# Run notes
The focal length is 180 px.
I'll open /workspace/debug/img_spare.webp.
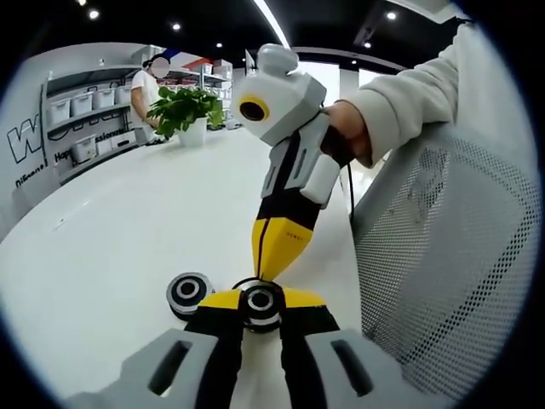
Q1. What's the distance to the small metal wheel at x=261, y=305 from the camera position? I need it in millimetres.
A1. ~121 mm

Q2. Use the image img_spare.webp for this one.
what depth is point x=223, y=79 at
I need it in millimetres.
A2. ~3350 mm

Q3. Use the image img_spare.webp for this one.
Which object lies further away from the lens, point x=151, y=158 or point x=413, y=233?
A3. Point x=151, y=158

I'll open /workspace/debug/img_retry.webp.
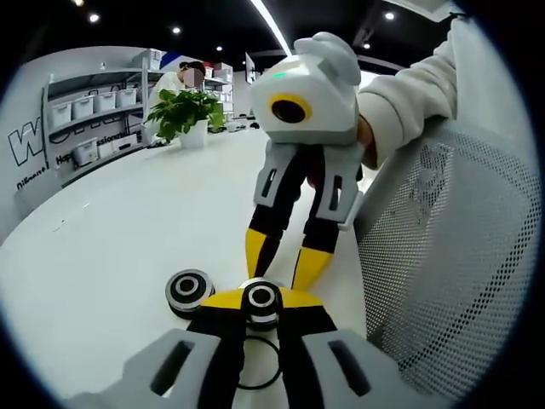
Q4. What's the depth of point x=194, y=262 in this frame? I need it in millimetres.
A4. ~173 mm

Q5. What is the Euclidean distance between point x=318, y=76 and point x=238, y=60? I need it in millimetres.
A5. ~5719 mm

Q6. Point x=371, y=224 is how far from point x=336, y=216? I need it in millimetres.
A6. ~138 mm

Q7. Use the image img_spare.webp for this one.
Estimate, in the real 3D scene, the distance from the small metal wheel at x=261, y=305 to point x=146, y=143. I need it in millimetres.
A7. ~1293 mm

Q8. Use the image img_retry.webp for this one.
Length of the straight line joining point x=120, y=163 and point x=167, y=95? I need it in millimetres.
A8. ~420 mm

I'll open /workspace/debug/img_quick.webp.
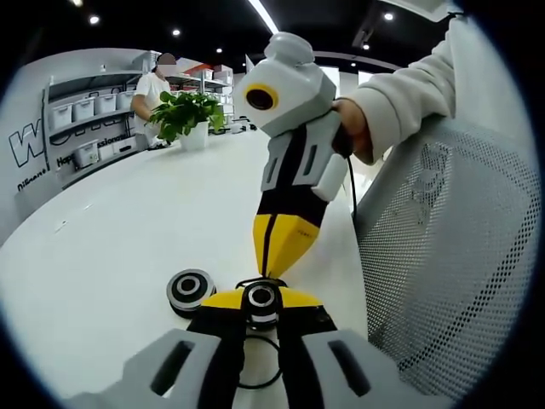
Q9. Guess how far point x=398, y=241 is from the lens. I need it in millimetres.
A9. ~159 mm

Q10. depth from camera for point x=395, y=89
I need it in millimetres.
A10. ~142 mm

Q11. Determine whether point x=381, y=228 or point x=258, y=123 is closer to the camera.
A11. Point x=258, y=123

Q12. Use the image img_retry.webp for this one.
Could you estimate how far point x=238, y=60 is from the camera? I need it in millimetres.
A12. ~3888 mm

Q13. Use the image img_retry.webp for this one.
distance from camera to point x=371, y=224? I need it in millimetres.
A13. ~219 mm

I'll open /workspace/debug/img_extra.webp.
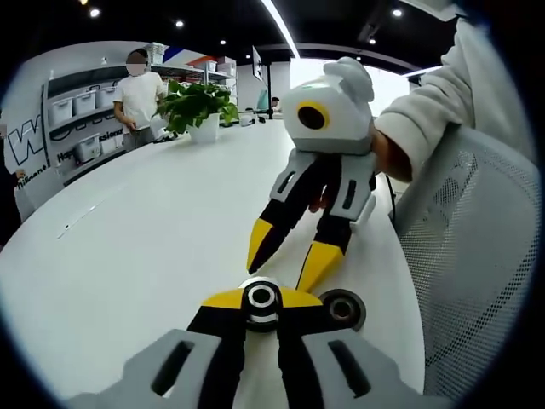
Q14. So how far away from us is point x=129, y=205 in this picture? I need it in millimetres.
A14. ~272 mm

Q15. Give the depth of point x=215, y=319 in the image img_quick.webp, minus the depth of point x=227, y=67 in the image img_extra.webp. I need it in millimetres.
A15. -3090 mm

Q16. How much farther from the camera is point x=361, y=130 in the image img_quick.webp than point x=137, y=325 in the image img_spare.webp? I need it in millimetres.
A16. 55 mm

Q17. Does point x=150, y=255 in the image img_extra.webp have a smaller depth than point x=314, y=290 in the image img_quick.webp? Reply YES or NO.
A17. NO

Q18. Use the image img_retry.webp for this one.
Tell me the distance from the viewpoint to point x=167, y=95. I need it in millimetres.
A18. ~608 mm

